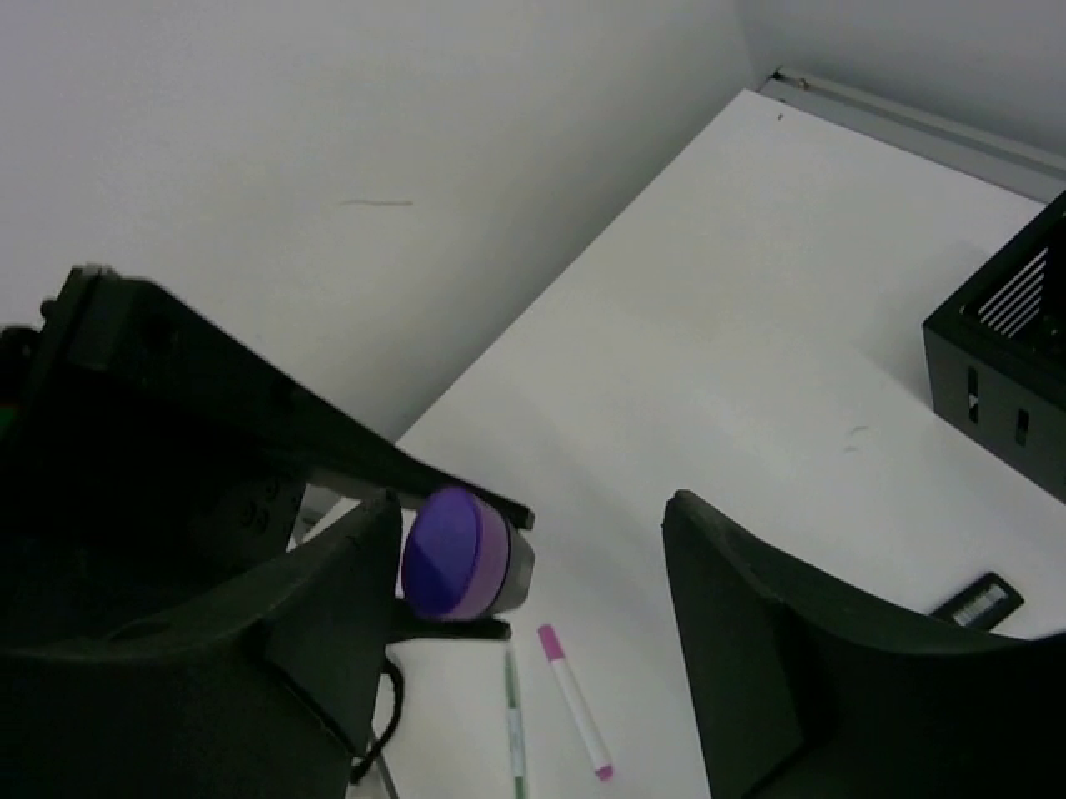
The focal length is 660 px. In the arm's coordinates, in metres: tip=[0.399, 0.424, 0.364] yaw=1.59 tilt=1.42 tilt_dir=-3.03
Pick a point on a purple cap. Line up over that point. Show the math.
Purple cap: at (453, 553)
Spot straight below the gripper: (824, 692)
Error right in the picture ≈ -0.008 m
Error up in the picture ≈ -0.016 m, after correcting for the viewing angle (in raw pixels, the point is above the landing spot)
Picture right, in the arm's axes = (cos(yaw), sin(yaw)) = (cos(1.59), sin(1.59)) = (-0.019, 1.000)
Picture up, in the arm's axes = (-sin(yaw), cos(yaw)) = (-1.000, -0.019)
Move = error right * picture right + error up * picture up = -0.008 * (-0.019, 1.000) + (-0.016) * (-1.000, -0.019) = (0.016, -0.008) m
New position = tip + move = (0.399, 0.424) + (0.016, -0.008) = (0.415, 0.416) m
Distance to move = sqrt(0.016^2 + (-0.008)^2) = 0.018 m
Lined up to begin with (within 0.02 m)? 0.018 < 0.02, so yes
